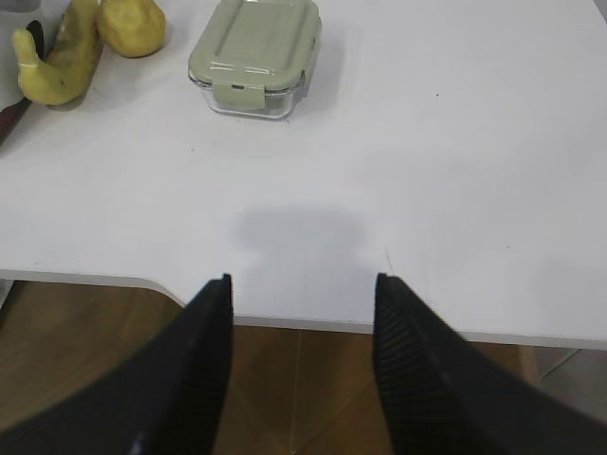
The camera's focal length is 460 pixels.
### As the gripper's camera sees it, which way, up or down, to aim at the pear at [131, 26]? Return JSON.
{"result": "up"}

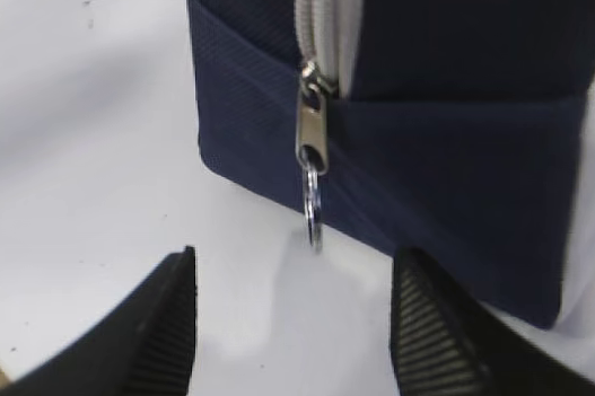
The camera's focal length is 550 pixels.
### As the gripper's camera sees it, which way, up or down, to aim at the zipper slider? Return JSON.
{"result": "up"}

